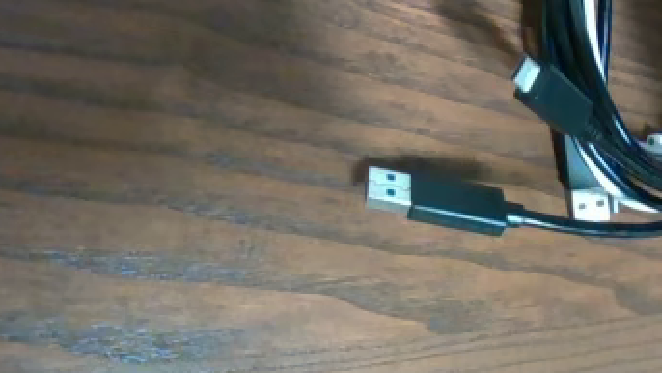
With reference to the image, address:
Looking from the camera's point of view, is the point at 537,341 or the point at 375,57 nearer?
the point at 375,57

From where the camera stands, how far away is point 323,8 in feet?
0.569

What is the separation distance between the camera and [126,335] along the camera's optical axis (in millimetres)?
153

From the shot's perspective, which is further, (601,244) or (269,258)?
(601,244)

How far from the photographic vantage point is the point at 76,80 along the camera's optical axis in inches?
5.96

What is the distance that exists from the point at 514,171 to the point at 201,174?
9.7 centimetres

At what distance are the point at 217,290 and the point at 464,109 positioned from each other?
89mm

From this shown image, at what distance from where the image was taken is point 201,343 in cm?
15.9

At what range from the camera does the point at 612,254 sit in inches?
8.45

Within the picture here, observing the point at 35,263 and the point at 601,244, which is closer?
the point at 35,263

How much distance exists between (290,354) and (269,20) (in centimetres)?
8.6

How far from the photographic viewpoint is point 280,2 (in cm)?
16.9

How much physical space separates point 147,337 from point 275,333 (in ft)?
0.102

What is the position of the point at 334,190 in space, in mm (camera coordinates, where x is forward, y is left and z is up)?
(174, -2, -1)

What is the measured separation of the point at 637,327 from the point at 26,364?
19.7cm

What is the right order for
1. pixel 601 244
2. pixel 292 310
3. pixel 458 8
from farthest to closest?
pixel 601 244, pixel 458 8, pixel 292 310

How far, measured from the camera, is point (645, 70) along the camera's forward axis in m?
0.221

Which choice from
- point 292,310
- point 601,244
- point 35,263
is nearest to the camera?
point 35,263

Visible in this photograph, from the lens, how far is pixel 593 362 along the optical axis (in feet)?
0.690

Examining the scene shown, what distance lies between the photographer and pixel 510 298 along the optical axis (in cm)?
19.6

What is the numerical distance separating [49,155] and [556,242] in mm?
150

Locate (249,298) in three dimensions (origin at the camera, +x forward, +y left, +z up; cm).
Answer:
(16.4, 2.0, -2.9)

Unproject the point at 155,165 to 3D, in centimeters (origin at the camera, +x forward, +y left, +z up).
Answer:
(15.7, 4.0, 0.4)
